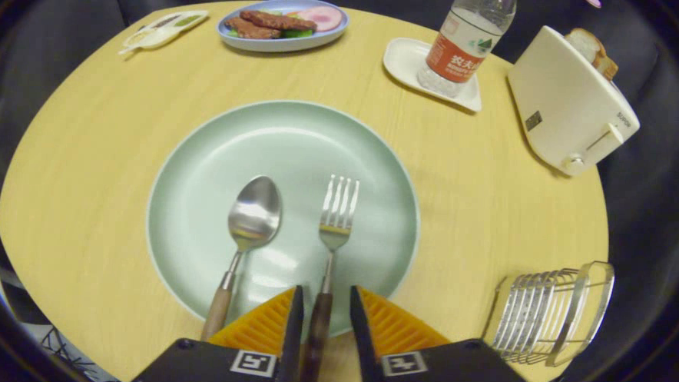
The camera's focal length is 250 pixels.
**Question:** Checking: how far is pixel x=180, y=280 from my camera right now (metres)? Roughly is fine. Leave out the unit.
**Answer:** 0.13

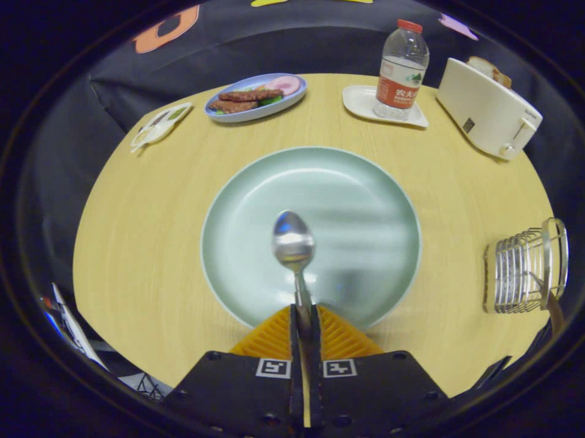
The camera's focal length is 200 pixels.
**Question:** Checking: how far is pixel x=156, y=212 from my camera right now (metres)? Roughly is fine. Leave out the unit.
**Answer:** 0.23

